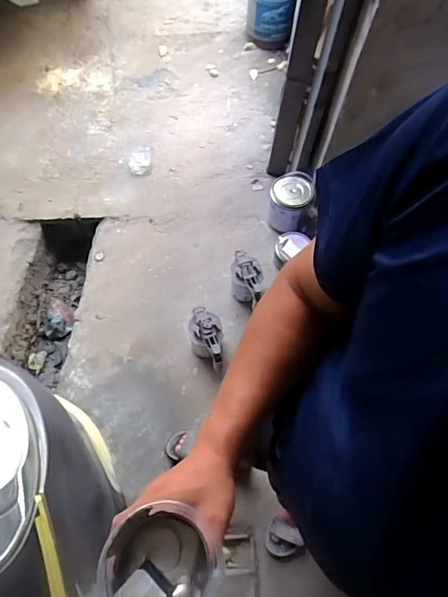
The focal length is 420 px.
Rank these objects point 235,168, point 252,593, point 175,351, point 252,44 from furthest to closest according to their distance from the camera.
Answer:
point 252,44 > point 235,168 > point 175,351 > point 252,593

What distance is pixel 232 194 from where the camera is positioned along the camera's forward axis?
1.783 m

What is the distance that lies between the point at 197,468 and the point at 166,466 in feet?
3.186

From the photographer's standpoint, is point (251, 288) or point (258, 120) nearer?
point (251, 288)

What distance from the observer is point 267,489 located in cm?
122.5

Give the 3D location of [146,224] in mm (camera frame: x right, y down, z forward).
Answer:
(-303, -291, 1663)

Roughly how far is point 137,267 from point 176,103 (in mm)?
1090

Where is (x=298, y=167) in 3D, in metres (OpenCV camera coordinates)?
(0.281, -0.495, 1.597)

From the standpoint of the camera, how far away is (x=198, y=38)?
2509 millimetres

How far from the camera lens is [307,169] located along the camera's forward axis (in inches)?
62.49

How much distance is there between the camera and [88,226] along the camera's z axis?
1704 millimetres

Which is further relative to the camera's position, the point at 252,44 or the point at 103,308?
the point at 252,44

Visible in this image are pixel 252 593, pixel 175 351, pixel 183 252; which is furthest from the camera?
pixel 183 252

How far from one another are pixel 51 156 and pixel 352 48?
124.0 centimetres

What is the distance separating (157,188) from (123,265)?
0.377 meters

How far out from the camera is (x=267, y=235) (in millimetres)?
1671

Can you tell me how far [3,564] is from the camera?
1.528 feet

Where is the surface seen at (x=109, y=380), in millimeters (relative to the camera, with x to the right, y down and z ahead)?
(-372, 268, 1377)

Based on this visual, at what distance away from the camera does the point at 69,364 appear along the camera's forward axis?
4.626 ft

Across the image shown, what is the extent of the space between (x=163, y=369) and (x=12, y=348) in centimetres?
55.7

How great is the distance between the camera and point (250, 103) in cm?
227.8

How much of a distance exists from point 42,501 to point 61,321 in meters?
1.177

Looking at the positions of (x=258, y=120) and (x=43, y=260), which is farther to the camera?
(x=258, y=120)
